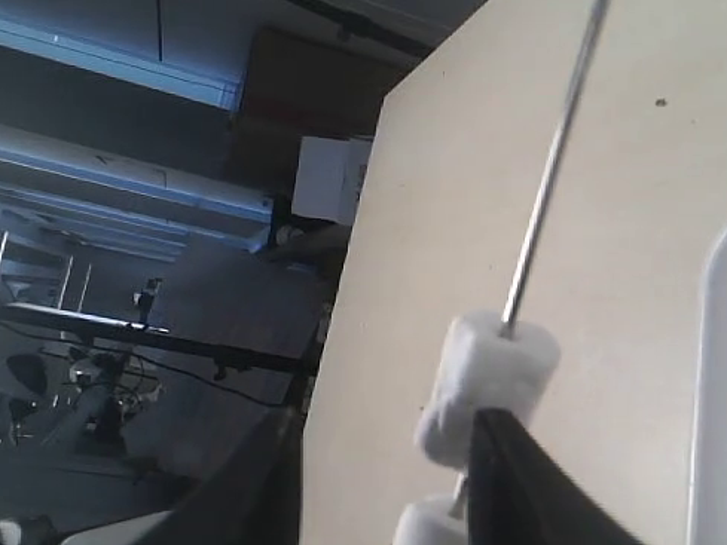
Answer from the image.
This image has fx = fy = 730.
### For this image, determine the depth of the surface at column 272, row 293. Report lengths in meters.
2.199 m.

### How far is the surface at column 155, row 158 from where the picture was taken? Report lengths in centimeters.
304.2 cm.

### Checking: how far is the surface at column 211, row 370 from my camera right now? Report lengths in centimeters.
202.4 cm.

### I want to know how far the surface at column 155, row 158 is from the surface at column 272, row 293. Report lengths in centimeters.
115.4 cm.

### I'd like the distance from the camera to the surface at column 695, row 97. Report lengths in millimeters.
336 mm.

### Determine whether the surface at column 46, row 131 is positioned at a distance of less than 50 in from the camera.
Nope.

